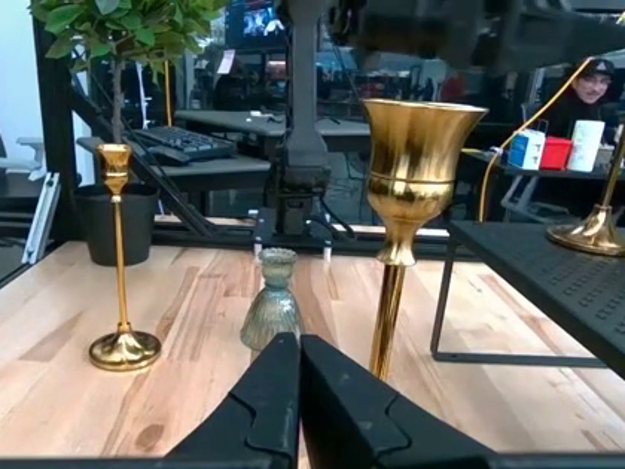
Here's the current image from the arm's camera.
[request] Could you work out how far sideways the hand must move to line up with the tall brass candlestick located at <125, 350>?
[reply] Left 13.7 cm.
[request] find the forward offset of the tall brass candlestick located at <125, 350> from the fingertips along the approach axis
[reply] 29.8 cm.
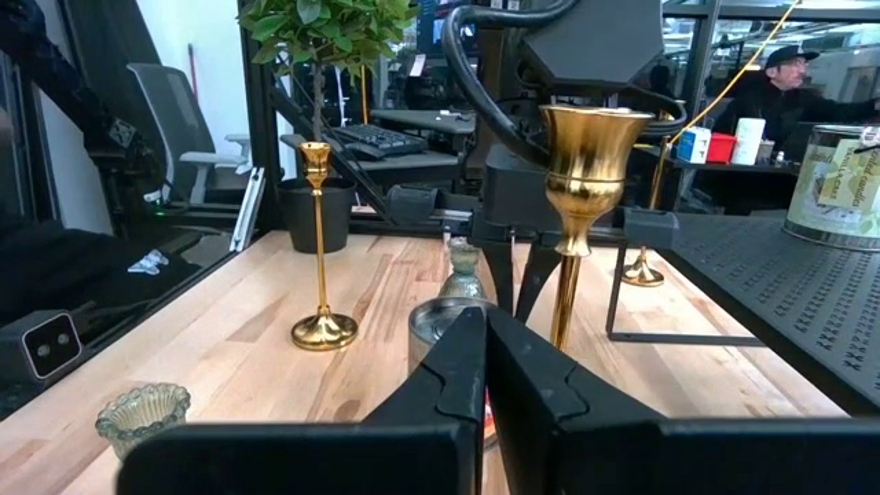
[request] Could you work out how far sideways the hand must move to line up with the tall brass candlestick located at <325, 332>?
[reply] Left 13.7 cm.
[request] find the forward offset of the tall brass candlestick located at <325, 332> from the fingertips along the approach axis
[reply] 29.7 cm.
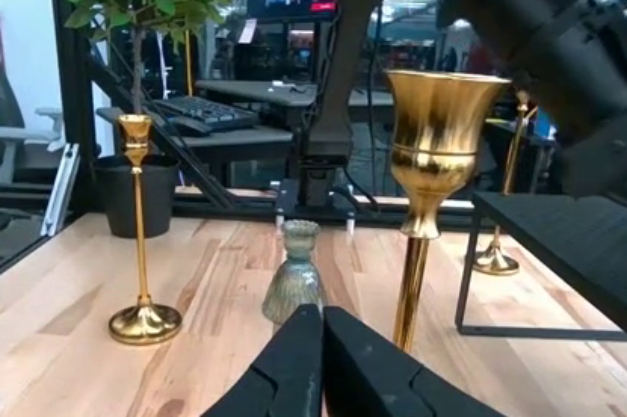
[request] Could you work out how far sideways the hand must move to line up with the tall brass candlestick located at <145, 324>?
[reply] Left 13.7 cm.
[request] find the forward offset of the tall brass candlestick located at <145, 324> from the fingertips along the approach axis
[reply] 29.9 cm.
